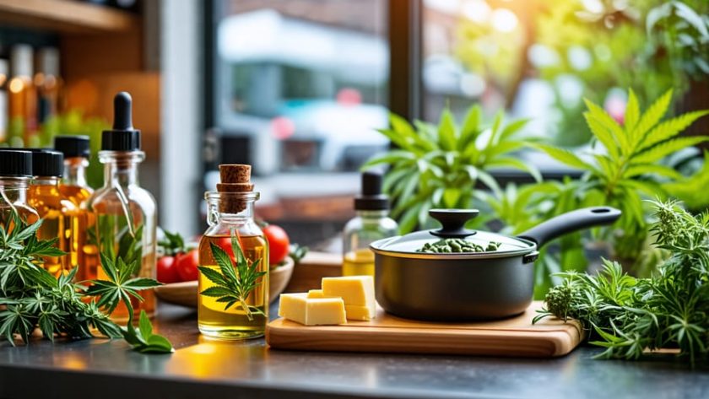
The bottle of yellow oil at (x=231, y=262) is roughly 0.07 m across.
The 3D distance between the wooden bowl at (x=192, y=286) and the bottle of yellow oil at (x=231, y=262) comes to 0.16 m.
The wooden bowl has a depth from the camera of 1.57 m.
End to end, the wooden bowl spans about 0.16 m.
The true length of the amber oil bottle at (x=55, y=212), not its pixel size, is 0.14 m.
The maximum extent of the bottle of yellow oil at (x=231, y=262) is roughly 0.19 m.
In camera coordinates, the black saucepan has a depth of 1.38 m.
In the real world, the longest dimension of the black saucepan is about 0.27 m.
